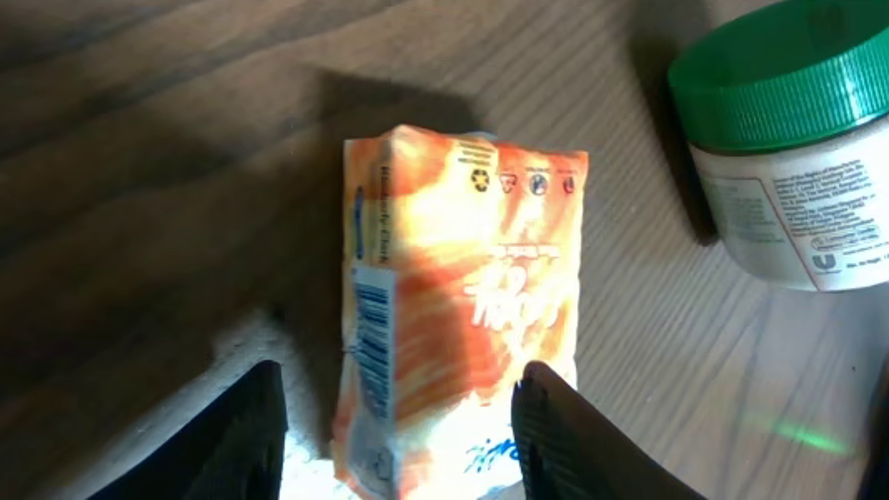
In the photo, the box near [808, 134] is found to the right of the gripper.
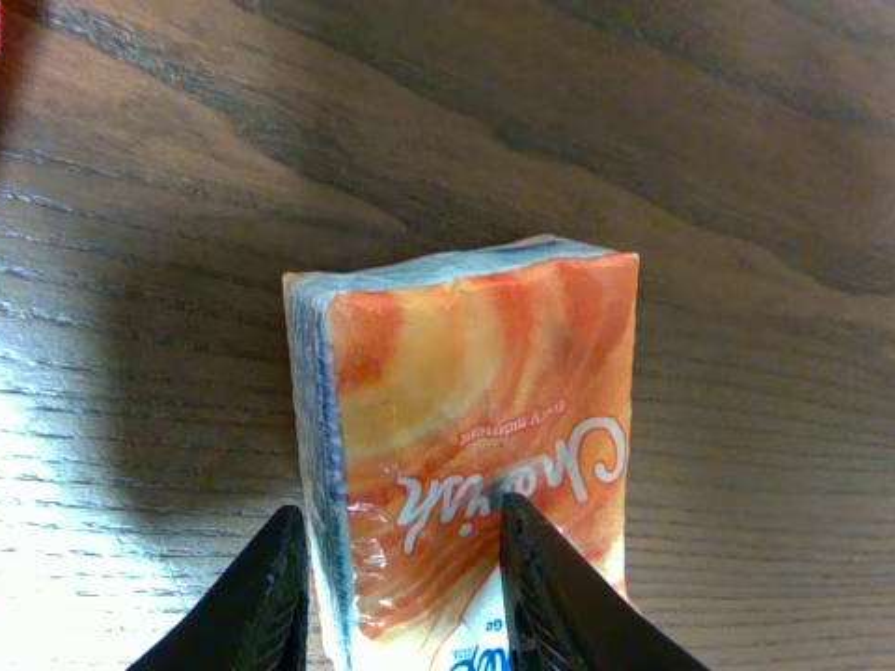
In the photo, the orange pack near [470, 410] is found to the right of the gripper.
